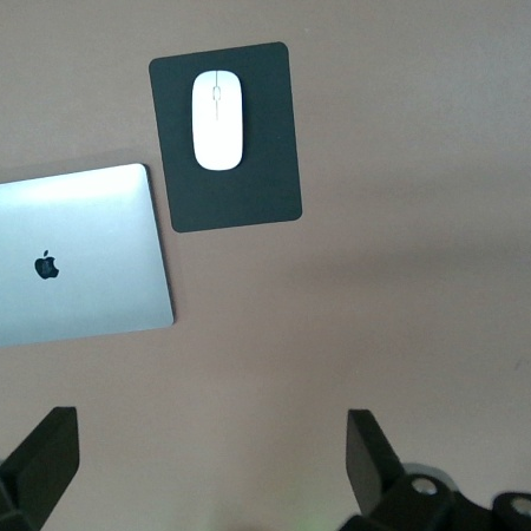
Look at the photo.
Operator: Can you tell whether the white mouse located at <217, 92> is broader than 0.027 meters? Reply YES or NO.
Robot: YES.
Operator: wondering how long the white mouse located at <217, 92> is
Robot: Approximately 0.112 meters.
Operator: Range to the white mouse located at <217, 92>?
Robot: Approximately 0.522 meters.
